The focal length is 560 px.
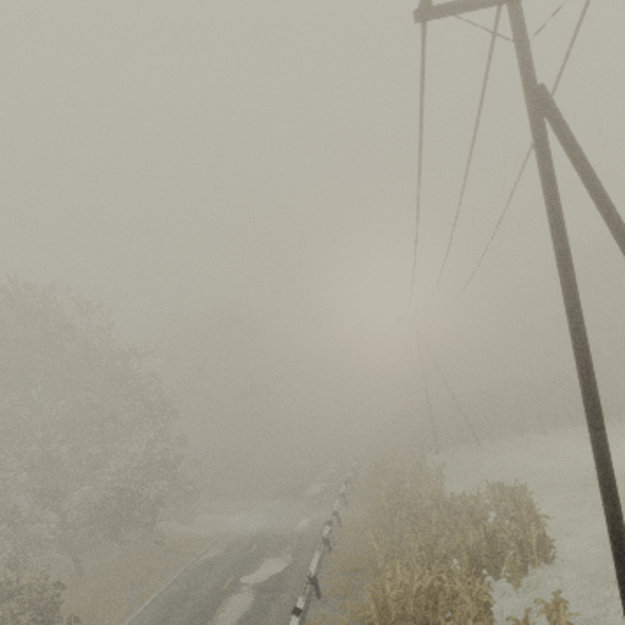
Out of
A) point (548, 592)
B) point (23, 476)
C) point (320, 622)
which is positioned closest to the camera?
point (548, 592)

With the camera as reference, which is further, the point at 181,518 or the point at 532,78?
the point at 181,518

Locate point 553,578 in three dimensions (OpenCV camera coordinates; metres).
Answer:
(7.57, 8.36, 15.66)

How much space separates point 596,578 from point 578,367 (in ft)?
36.0

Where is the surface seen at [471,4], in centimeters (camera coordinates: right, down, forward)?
(236, -433, 869)

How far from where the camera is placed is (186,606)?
21016 millimetres

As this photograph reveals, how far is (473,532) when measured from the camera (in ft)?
58.3

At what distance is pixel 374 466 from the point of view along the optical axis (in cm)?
3422

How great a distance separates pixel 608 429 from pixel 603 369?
19875 millimetres

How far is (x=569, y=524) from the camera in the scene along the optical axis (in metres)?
20.5

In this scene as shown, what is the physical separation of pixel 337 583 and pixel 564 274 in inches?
629

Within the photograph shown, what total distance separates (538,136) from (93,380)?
29586 mm

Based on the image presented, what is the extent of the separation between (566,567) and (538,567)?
938 millimetres

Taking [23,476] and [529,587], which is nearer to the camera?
[529,587]

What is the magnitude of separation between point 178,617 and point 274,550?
679cm

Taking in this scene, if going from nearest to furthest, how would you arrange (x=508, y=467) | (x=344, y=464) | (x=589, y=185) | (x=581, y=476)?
(x=589, y=185)
(x=581, y=476)
(x=508, y=467)
(x=344, y=464)

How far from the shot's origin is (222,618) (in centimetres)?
1853

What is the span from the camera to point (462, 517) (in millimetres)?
21671

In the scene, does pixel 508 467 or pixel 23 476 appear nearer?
pixel 23 476

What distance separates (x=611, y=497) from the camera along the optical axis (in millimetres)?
7515

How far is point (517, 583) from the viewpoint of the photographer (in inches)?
600
